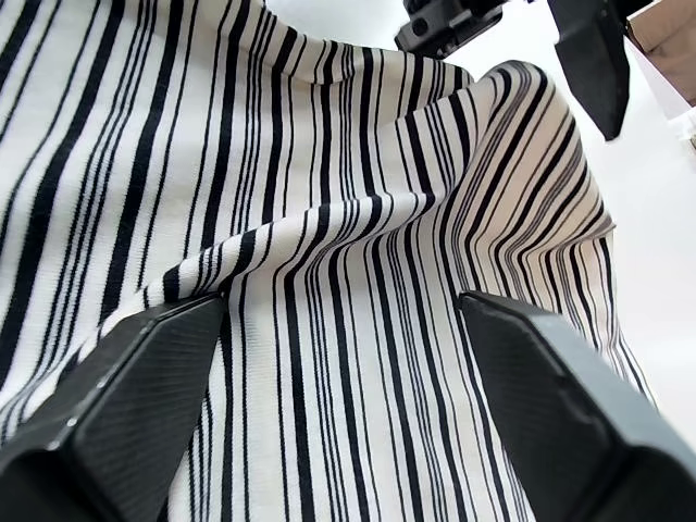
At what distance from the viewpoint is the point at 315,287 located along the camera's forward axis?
113mm

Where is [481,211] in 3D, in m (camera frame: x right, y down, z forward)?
(0.060, -0.031, 0.147)

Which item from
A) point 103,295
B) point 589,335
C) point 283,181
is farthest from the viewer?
point 589,335

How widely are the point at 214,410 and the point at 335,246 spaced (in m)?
0.062

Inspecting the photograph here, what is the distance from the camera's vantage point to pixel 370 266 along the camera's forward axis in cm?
12.5

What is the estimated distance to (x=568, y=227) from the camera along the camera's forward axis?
0.158m

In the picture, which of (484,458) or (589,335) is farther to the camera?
(589,335)

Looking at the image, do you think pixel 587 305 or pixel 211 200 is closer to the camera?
pixel 211 200

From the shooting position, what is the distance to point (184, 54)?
4.43 inches

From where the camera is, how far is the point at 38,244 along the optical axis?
7.9 cm

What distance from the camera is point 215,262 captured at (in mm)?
87

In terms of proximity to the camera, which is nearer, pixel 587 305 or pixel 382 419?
pixel 382 419

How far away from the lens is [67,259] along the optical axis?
0.270ft

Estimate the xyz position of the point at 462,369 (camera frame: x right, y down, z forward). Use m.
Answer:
(0.044, 0.034, 0.127)

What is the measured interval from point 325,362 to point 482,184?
0.329 ft

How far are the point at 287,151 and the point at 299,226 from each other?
4.2 centimetres

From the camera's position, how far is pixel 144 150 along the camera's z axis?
0.095 metres

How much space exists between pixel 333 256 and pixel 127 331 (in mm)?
66

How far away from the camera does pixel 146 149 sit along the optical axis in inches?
3.76

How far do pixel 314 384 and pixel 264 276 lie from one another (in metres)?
0.037

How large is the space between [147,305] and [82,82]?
70 millimetres

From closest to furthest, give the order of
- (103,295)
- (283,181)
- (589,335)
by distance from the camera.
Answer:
1. (103,295)
2. (283,181)
3. (589,335)

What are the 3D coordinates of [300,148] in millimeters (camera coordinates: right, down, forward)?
(-18, -51, 128)
